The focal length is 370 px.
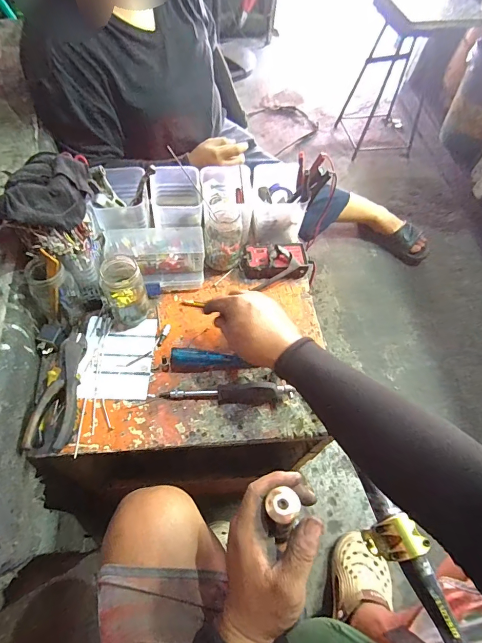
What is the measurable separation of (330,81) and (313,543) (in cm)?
220.7

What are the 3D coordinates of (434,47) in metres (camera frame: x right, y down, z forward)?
(0.819, -1.164, 1.770)

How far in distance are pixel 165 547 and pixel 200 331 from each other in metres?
0.318

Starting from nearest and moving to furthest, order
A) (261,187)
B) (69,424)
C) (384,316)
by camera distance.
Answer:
1. (69,424)
2. (261,187)
3. (384,316)

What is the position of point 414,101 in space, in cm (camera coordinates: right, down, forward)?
(79.3, -100.8, 188.6)

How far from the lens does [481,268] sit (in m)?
1.428

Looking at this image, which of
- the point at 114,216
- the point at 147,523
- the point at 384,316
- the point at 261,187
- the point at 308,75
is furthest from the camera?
the point at 308,75

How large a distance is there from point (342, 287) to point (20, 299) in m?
1.026

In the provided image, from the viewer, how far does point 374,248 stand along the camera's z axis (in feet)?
4.642

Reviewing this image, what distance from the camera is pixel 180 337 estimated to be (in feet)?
1.935

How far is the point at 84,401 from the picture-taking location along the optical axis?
0.510 meters

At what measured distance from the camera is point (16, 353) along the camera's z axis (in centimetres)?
48.7

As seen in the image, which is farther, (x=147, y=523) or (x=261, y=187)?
(x=261, y=187)

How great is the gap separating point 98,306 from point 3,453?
26.0 cm

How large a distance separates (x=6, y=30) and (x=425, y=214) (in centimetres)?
150.5

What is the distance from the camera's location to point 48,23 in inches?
27.02

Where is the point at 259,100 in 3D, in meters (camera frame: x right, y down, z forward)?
(0.080, -1.051, 1.891)

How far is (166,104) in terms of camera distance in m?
0.807

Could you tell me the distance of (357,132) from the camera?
69.43 inches

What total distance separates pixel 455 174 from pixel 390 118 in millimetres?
454

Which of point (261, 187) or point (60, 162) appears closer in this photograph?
point (60, 162)

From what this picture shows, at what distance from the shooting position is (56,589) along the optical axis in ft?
2.432

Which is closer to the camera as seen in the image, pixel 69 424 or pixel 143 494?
pixel 143 494
